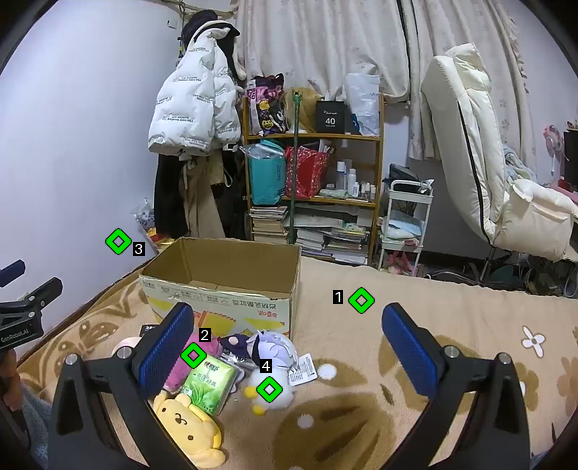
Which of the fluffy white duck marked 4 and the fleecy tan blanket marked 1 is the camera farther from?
the fleecy tan blanket

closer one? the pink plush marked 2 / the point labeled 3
the pink plush marked 2

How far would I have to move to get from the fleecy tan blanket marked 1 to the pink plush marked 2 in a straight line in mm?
323 mm

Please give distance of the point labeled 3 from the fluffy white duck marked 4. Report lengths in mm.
1255 mm

